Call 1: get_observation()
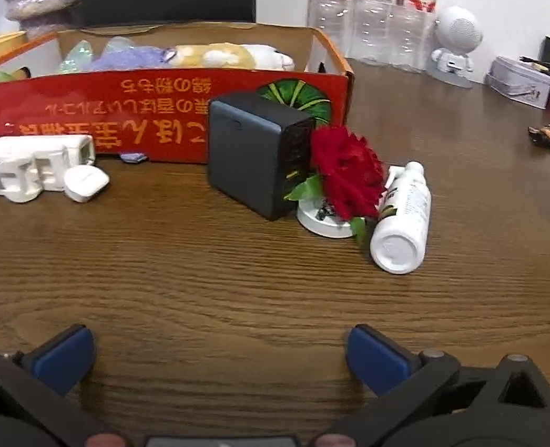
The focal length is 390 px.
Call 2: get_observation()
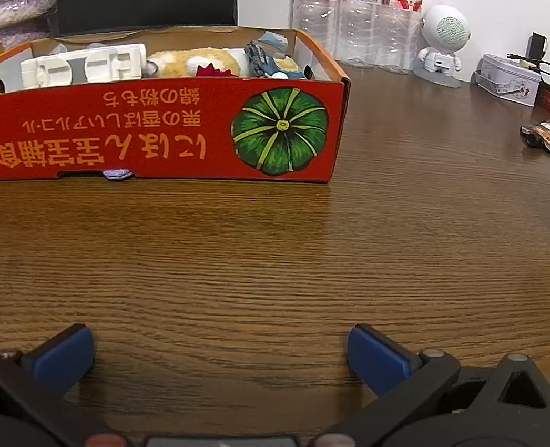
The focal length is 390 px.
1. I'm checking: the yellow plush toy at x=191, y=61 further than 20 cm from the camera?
yes
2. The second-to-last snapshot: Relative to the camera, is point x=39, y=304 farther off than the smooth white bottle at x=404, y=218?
no
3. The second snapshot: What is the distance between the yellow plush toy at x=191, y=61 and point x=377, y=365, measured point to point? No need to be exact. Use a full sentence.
The distance of the yellow plush toy at x=191, y=61 from point x=377, y=365 is about 29 cm.
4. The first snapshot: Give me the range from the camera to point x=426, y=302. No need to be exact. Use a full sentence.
Point x=426, y=302 has a depth from the camera of 18 cm.
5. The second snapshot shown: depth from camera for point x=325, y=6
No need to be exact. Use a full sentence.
Point x=325, y=6 sits 52 cm from the camera.
